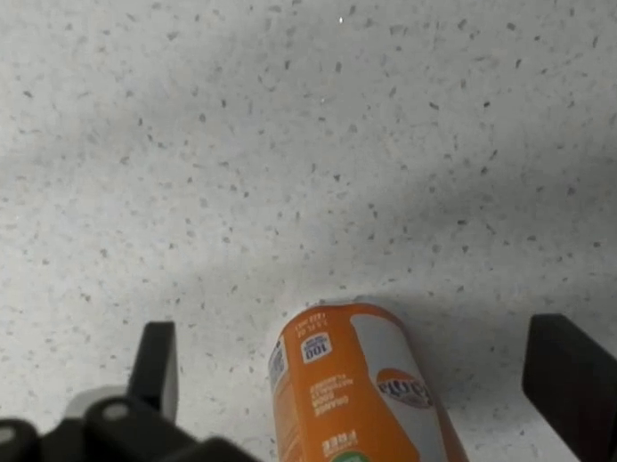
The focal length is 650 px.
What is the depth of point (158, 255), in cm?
23.9
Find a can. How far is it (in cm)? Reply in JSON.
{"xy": [352, 393], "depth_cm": 19.6}
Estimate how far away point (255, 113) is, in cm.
21.6
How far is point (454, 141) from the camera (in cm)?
22.2
